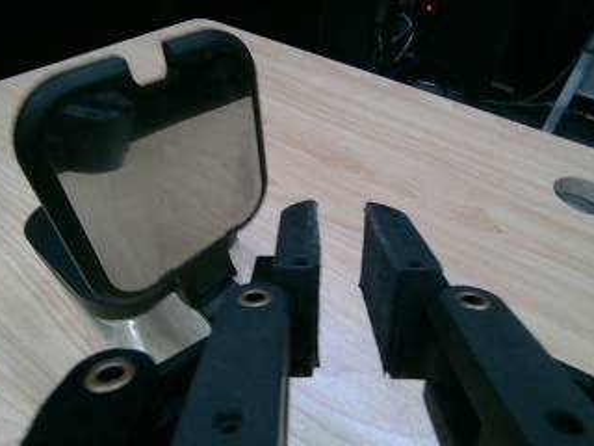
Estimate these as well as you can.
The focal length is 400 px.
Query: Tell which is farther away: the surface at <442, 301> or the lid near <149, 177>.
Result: The lid near <149, 177> sits farther back.
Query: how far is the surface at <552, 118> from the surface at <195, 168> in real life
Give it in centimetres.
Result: The distance is about 163.5cm.
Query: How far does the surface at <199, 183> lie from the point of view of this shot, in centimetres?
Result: Close to 13.8cm.
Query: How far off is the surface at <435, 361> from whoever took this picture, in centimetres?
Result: The camera is 7.4cm from the surface at <435, 361>.
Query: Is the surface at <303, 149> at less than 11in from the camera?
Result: nope
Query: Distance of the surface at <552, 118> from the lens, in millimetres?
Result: Estimated at 1415mm.
